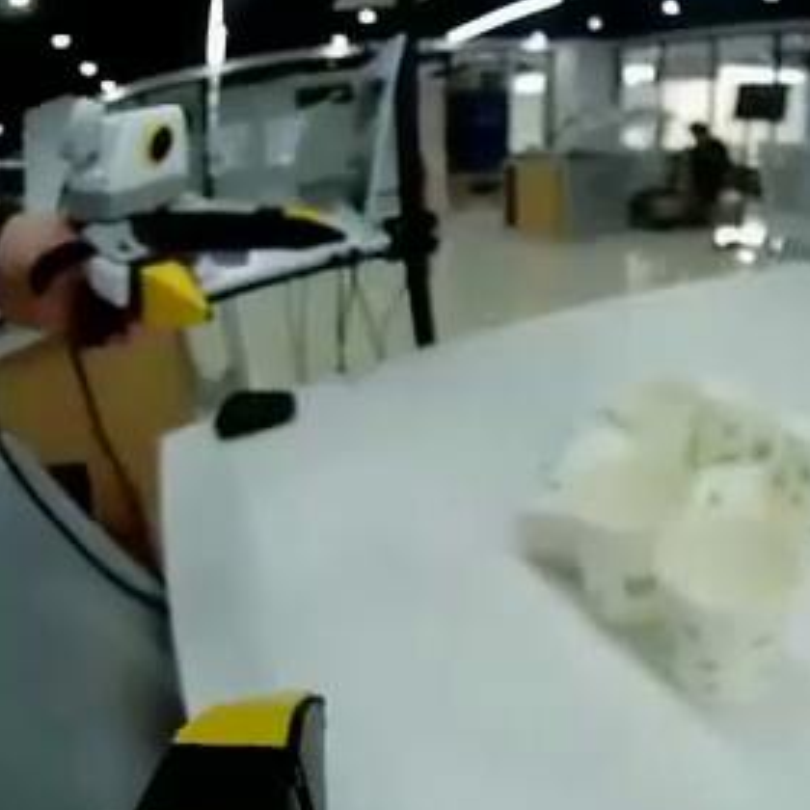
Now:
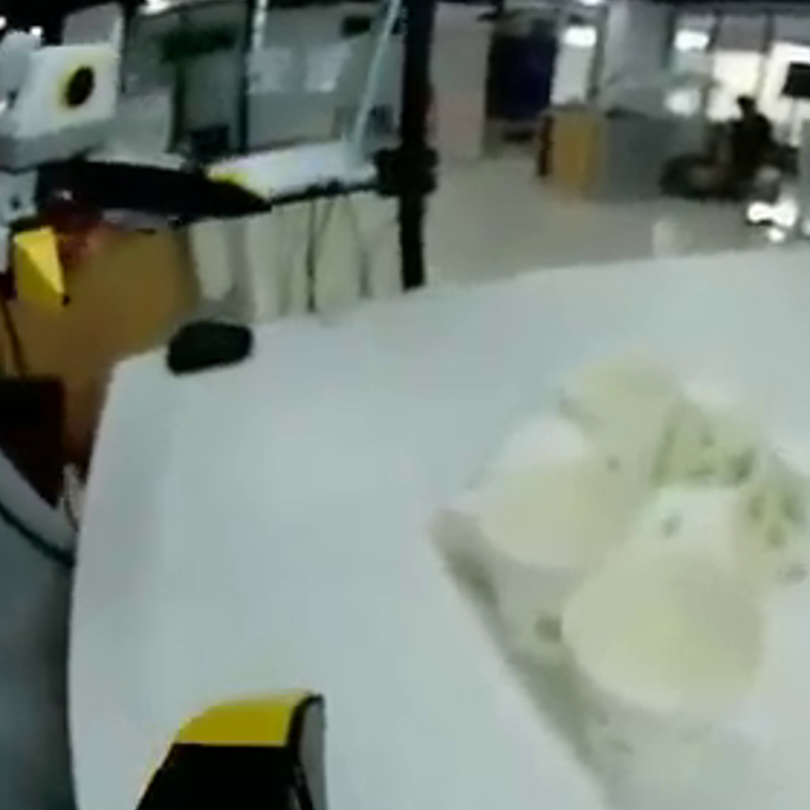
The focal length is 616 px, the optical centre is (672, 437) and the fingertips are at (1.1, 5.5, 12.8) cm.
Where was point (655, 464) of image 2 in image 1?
[689, 455]
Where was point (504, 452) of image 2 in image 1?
[567, 458]
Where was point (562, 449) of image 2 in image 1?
[614, 450]
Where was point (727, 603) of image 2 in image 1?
[776, 543]
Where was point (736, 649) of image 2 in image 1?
[788, 577]
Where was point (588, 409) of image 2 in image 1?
[629, 418]
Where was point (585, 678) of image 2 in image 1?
[682, 603]
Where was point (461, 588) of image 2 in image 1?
[547, 580]
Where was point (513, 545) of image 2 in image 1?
[602, 518]
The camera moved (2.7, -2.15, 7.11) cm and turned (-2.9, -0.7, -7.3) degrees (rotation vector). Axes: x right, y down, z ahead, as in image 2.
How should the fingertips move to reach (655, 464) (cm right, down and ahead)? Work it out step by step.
Same point in image 1: (689, 455)
Lens distortion: small
Corrected for the turn = (689, 455) rotated by (2.9, 0.7, 7.3) degrees = (696, 426)
Shift in x = 696 - 655 = 41 px
Pixels from centre = 696 - 672 = 24 px
Depth = (focal length · move right - pixels from centre · move ahead) / shift = (616 · 2.7 - 24 · 7.11) / 41 = (1663.2 - 170.64) / 41 = 1492.56 / 41 = 36.4 cm
Right of the camera = (x - centre x) · depth / focal length = (655 - 672) · 36.4 / 616 = -1.0 cm
Down from the camera = (y - centre y) · depth / focal length = (464 - 437) · 36.4 / 616 = 1.6 cm
From the fingertips = (right, down, depth) - fingertips = (-1.0, 1.6, 36.4) - (1.1, 5.5, 12.8) = (-2.1, -3.9, 23.6) cm
Between the fingers? no
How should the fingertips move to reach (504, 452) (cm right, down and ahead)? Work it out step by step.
Same point in image 1: (567, 458)
Lens distortion: small
Corrected for the turn = (567, 458) rotated by (2.9, 0.7, 7.3) degrees = (575, 414)
Shift in x = 575 - 504 = 71 px
Pixels from centre = 575 - 672 = -97 px
Depth = (focal length · move right - pixels from centre · move ahead) / shift = (616 · 2.7 - (-97) · 7.11) / 71 = (1663.2 - (-689.67)) / 71 = 2352.87 / 71 = 33.1 cm
Right of the camera ≈ -9.3 cm
Down from the camera ≈ 0.8 cm
From the fingertips = (right, down, depth) - fingertips = (-9.3, 0.8, 33.1) - (1.1, 5.5, 12.8) = (-10.4, -4.7, 20.3) cm
Between the fingers? no
